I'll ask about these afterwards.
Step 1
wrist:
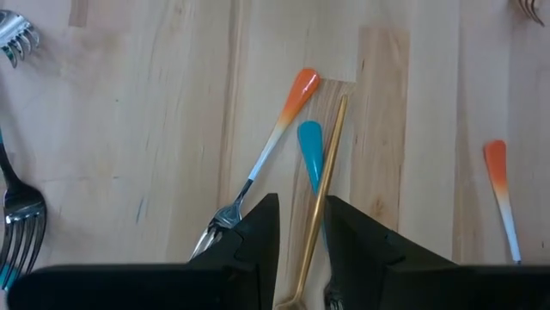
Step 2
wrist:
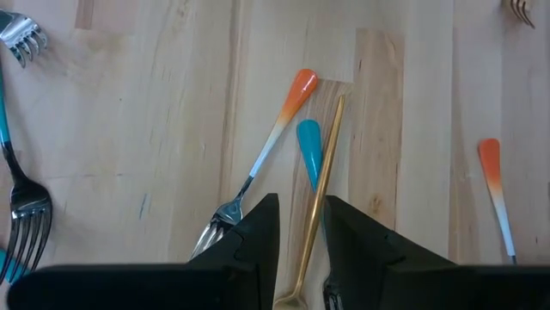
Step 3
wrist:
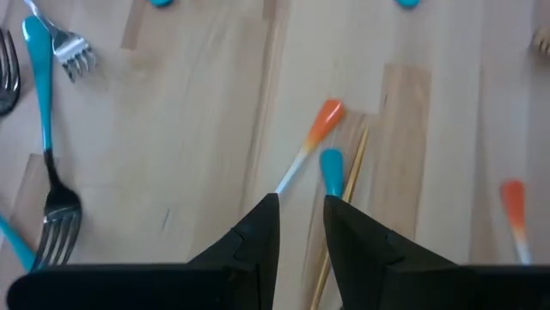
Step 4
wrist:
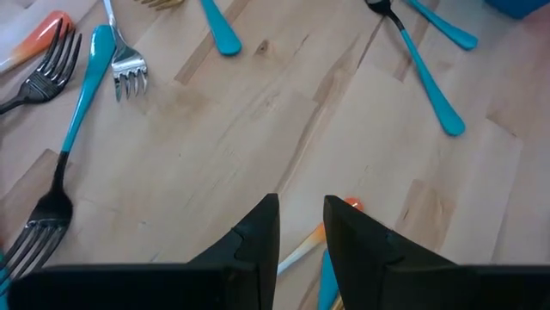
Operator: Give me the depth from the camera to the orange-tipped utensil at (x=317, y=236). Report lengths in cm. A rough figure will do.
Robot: 22 cm
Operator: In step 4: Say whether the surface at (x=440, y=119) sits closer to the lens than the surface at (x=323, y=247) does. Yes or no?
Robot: No
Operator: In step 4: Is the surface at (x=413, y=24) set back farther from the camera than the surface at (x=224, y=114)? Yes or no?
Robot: Yes
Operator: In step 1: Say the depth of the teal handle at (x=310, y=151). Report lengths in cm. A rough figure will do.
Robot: 21 cm
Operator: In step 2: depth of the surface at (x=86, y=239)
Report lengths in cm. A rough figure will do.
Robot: 20 cm
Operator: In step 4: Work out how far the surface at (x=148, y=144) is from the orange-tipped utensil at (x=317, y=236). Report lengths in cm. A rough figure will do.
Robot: 15 cm
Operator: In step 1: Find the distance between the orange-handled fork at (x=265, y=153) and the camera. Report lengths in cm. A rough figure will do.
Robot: 21 cm
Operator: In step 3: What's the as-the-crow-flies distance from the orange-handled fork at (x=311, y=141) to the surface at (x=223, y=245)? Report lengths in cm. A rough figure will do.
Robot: 17 cm
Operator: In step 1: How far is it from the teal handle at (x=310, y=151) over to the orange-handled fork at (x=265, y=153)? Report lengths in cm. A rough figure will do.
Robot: 3 cm
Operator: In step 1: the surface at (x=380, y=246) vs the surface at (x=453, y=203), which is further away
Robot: The surface at (x=453, y=203)
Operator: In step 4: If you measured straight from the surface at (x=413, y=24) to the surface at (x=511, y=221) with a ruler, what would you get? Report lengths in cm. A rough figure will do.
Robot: 21 cm
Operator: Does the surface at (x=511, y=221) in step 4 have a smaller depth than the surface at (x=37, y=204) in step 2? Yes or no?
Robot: No
